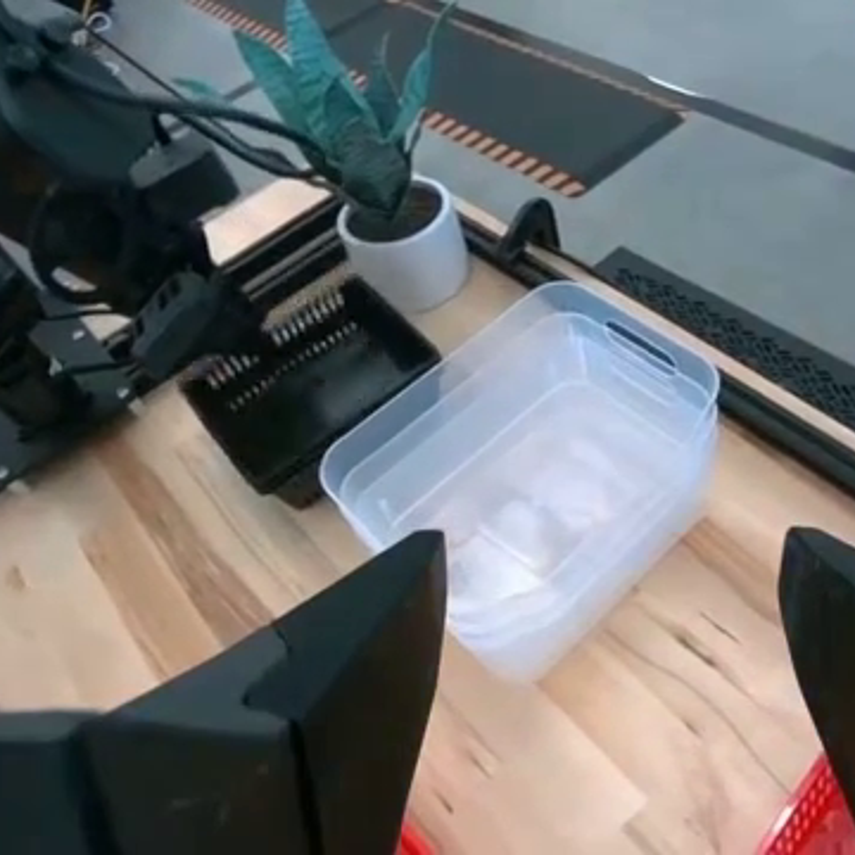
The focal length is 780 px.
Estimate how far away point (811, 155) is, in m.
2.183
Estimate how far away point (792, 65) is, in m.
2.488
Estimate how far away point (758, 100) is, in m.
2.394
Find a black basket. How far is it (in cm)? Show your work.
Pixel: (279, 402)
Edge pixels: (230, 460), (387, 304)
Size in the image = √((387 - 230)² + (460 - 304)²) = 221 px
Real size ≈ 17.4 cm
Depth = focal length · real size / size in the image = 780 · 17.4 / 221 = 61.4 cm
